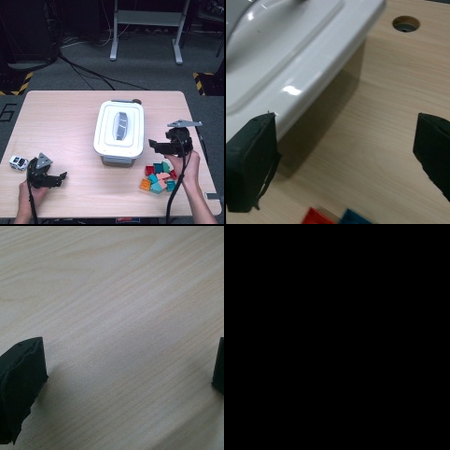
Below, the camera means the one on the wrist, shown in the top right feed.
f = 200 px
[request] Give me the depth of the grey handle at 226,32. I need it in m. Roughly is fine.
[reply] Its depth is about 0.19 meters.
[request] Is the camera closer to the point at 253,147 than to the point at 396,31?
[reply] Yes.
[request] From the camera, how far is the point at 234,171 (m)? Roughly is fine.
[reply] Roughly 0.06 meters from the viewpoint.
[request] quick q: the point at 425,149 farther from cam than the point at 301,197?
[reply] No.
